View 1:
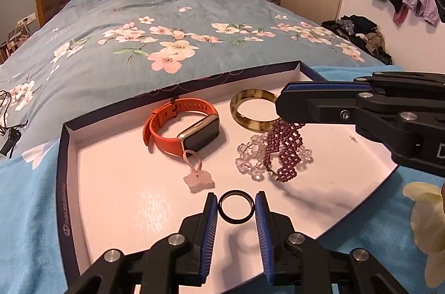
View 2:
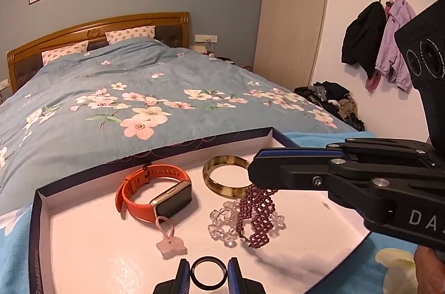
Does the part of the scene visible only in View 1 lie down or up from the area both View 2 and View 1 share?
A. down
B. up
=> A
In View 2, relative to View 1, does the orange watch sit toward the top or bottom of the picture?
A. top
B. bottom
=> B
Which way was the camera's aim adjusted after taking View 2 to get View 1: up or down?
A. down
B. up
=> A
